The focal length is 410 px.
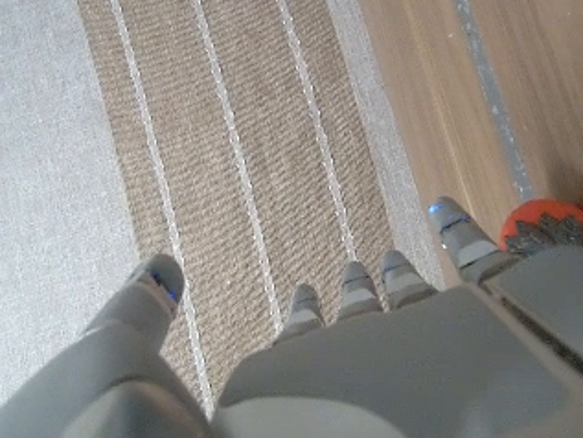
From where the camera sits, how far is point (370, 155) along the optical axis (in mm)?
495

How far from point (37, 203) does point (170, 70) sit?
9.51 inches

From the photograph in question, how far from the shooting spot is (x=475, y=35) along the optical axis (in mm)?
243

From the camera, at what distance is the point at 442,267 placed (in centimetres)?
47.9

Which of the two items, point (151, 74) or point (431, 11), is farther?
point (151, 74)

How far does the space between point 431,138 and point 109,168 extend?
1.294ft

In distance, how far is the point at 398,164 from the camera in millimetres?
492

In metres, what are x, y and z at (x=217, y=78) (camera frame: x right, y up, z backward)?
(-0.096, 0.166, -0.517)

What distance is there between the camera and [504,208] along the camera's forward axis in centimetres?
27.2

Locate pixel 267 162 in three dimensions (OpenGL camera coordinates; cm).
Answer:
(-3.1, 6.4, -50.5)

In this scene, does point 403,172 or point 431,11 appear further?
point 403,172

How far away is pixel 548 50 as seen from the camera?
0.18 meters

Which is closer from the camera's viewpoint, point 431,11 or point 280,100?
point 431,11

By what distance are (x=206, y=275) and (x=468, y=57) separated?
0.36 meters

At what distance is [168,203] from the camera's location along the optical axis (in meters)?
0.51

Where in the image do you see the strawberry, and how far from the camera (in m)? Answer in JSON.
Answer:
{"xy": [554, 223], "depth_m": 0.175}

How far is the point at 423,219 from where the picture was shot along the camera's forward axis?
1.593 feet

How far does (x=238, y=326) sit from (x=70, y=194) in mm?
275
